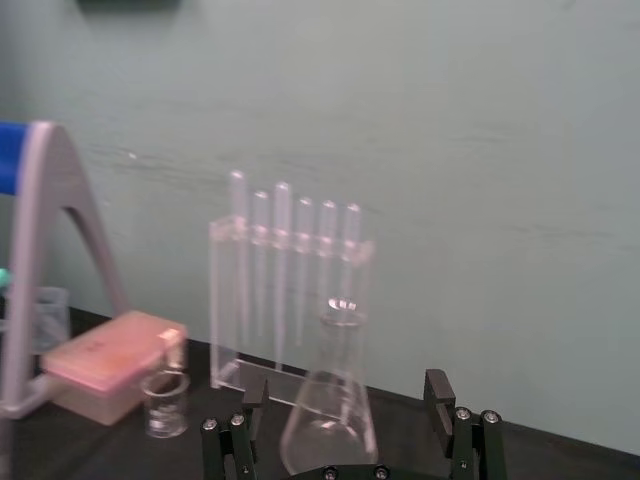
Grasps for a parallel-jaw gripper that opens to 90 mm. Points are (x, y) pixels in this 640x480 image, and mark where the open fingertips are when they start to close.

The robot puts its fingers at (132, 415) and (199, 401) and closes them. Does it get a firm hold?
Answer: Yes

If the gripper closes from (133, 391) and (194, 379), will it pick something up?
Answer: No

